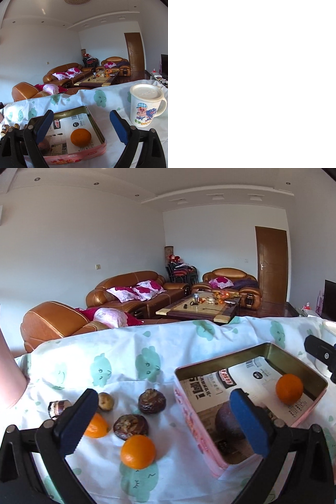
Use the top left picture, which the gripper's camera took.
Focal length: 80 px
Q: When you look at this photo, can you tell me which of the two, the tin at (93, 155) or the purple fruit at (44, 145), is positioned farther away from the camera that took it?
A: The purple fruit is the more distant one.
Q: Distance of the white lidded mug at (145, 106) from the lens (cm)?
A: It's 12.8 centimetres away.
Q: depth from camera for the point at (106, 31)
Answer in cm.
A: About 349.9 centimetres from the camera.
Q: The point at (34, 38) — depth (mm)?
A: 2081 millimetres, roughly.
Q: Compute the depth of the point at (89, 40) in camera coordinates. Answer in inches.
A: It's about 162.4 inches away.
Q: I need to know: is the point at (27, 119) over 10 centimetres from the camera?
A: Yep.
